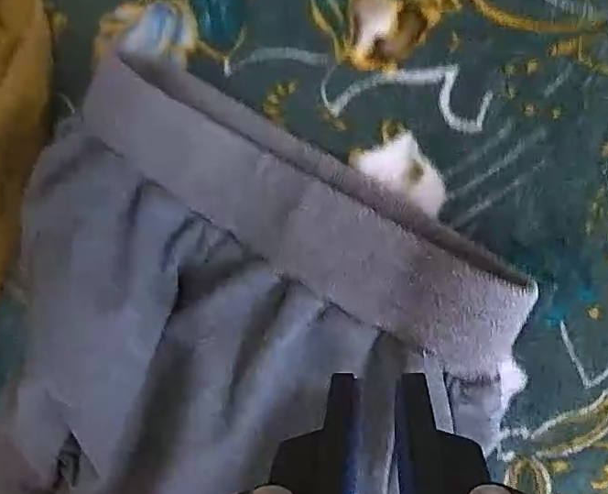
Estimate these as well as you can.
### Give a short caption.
A gripper reaches towards a piece of clothing with a stretchy waistband on a patterned cloth.

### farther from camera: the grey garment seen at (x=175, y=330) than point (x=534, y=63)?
Yep

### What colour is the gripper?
Mostly black

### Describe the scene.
A grey garment with a wide elastic waistband lies on a dark green patterned fabric. The fabric has white, yellow and blue designs. The dark jaws of a gripper are visible at the bottom edge.

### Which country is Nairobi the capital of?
Nairobi is the capital of Kenya.

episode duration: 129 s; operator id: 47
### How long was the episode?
The episode lasted 129 seconds.

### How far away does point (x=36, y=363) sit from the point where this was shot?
263 millimeters

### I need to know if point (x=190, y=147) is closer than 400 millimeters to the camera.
Yep

